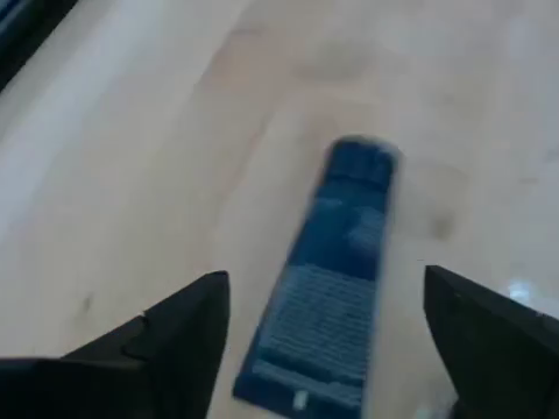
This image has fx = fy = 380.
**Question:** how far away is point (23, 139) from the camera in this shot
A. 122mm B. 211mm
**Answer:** B.

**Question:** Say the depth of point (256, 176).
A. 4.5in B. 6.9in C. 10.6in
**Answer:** B.

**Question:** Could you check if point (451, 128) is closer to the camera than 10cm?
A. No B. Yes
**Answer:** A.

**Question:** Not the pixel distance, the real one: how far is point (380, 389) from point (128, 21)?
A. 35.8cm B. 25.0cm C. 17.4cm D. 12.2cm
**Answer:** B.

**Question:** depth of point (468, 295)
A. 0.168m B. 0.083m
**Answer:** B.

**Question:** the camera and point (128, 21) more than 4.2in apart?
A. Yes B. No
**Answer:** A.

